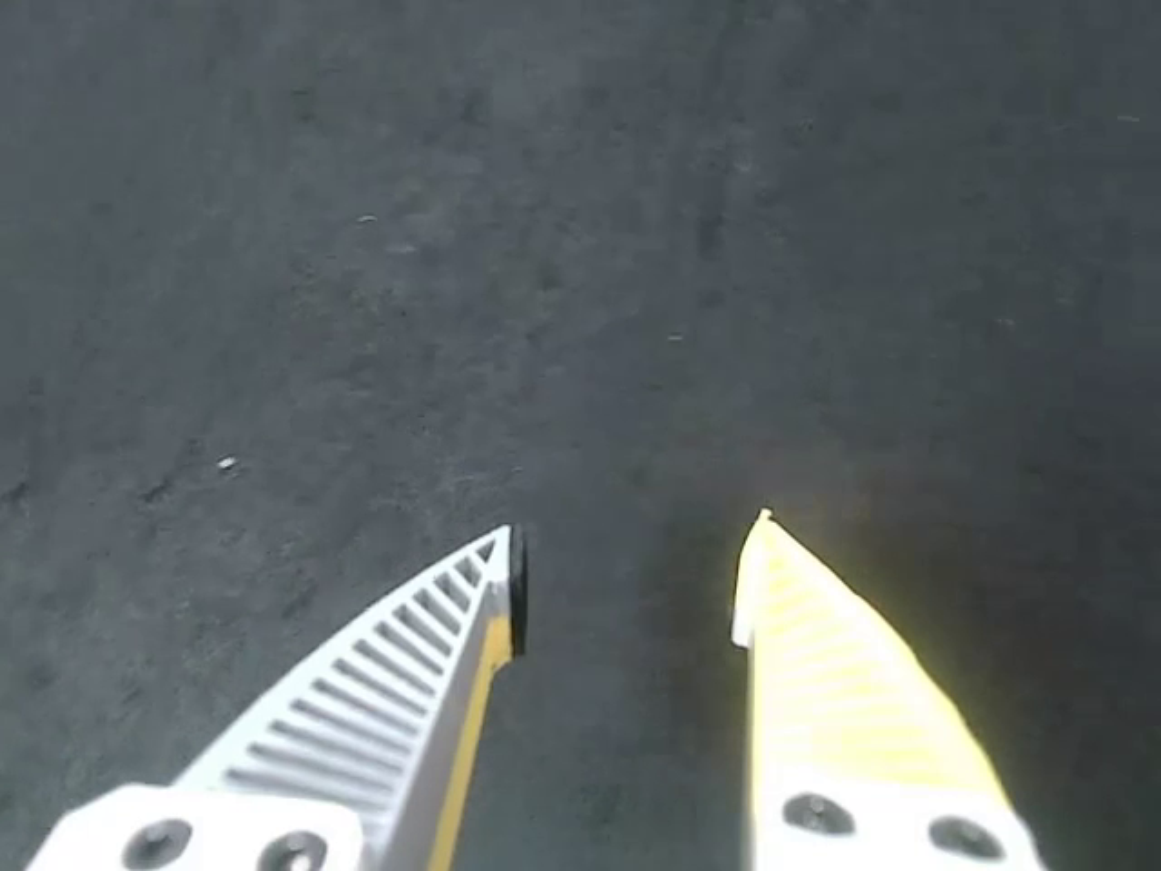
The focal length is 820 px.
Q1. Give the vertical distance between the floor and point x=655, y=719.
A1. about 0.0 cm

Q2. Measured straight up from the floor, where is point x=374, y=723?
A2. about 8.4 cm

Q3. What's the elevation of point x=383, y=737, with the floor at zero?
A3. about 8.5 cm

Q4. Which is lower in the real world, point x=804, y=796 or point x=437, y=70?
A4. point x=437, y=70

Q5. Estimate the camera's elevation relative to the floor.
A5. about 17.6 cm

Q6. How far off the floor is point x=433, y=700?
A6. about 8.0 cm

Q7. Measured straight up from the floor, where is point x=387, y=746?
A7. about 8.6 cm

